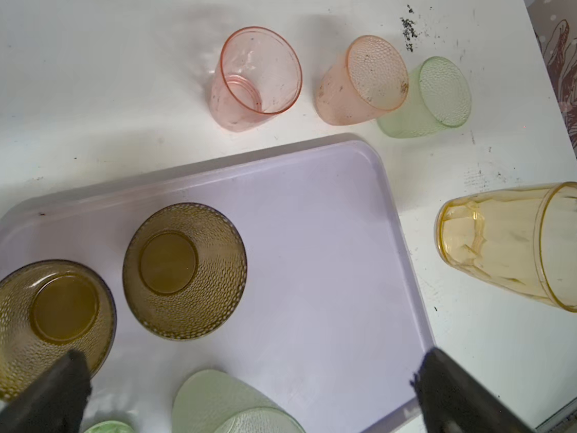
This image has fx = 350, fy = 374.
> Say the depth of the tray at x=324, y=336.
Seen from the camera, the tray lies at a depth of 341 millimeters.
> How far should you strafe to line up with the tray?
With respect to the gripper tips, the lateral displacement of the tray is 72 millimeters to the right.
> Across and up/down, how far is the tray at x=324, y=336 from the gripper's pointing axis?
The in-plane displacement from the gripper axis to the tray at x=324, y=336 amounts to 72 millimeters to the right and 204 millimeters down.
